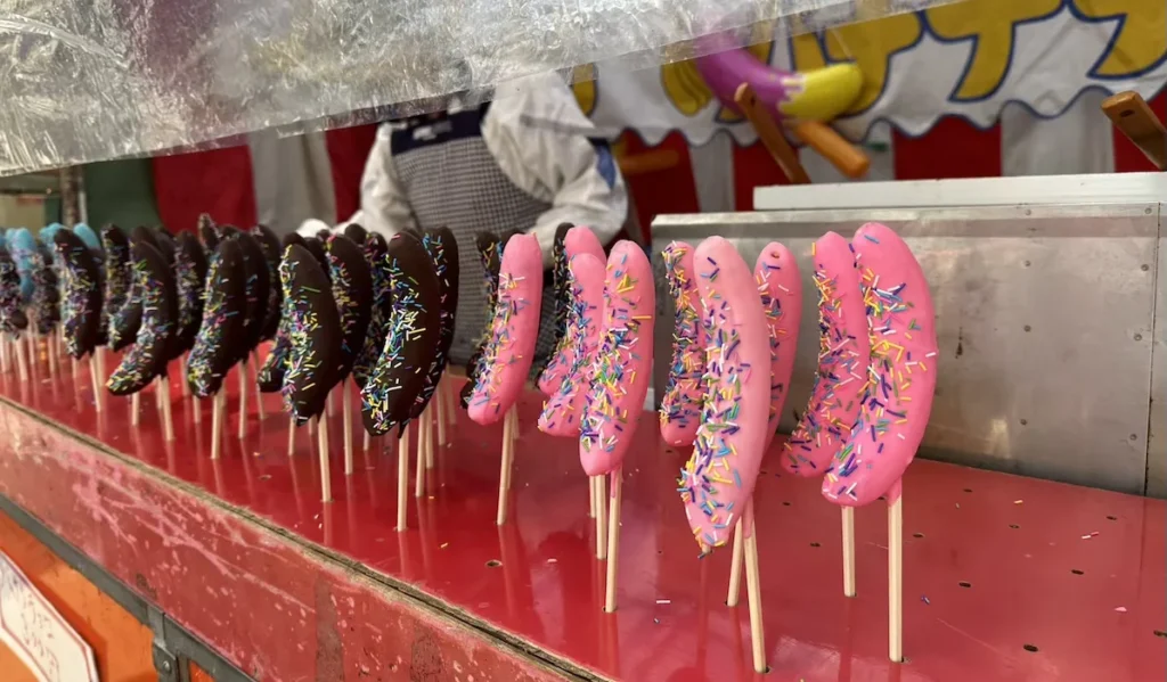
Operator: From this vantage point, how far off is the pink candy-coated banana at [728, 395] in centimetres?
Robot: Around 62.8 centimetres.
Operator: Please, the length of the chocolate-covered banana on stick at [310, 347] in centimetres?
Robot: Around 21.4 centimetres.
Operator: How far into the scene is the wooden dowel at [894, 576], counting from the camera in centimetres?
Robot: Around 64.8 centimetres.
